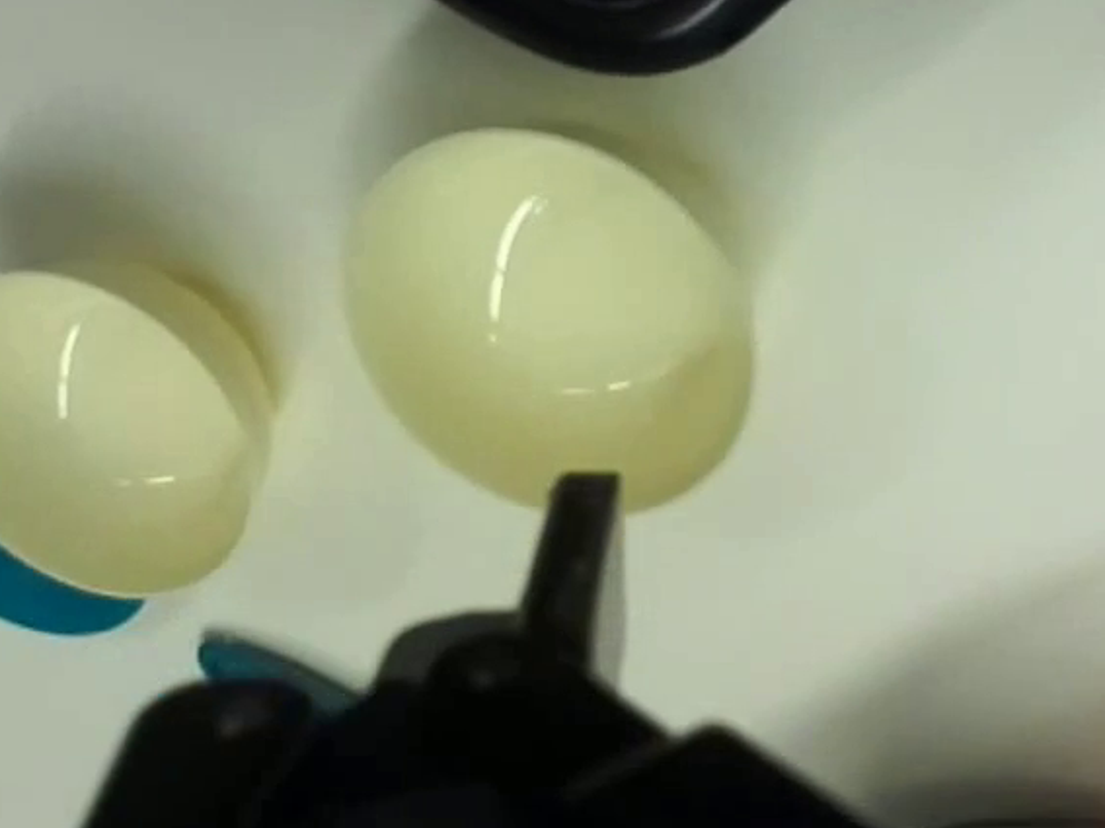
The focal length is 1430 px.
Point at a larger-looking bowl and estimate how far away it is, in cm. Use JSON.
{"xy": [544, 314], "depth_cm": 30.4}
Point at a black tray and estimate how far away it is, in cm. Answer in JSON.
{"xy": [640, 2], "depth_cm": 23.5}
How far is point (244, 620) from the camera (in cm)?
38.8
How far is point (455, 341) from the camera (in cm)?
29.9
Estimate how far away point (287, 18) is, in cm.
28.7
